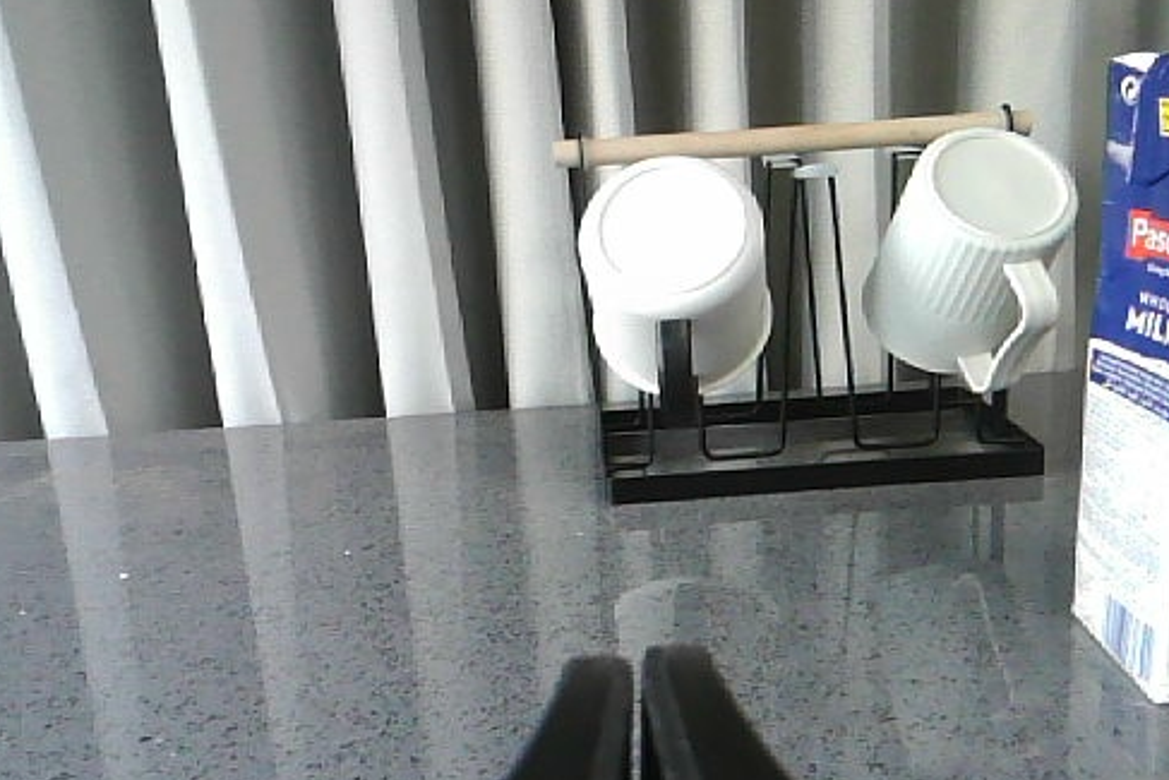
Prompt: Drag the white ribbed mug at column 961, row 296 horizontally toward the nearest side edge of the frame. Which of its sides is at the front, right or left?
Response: Right

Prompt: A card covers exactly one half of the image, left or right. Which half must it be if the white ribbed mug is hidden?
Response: Right

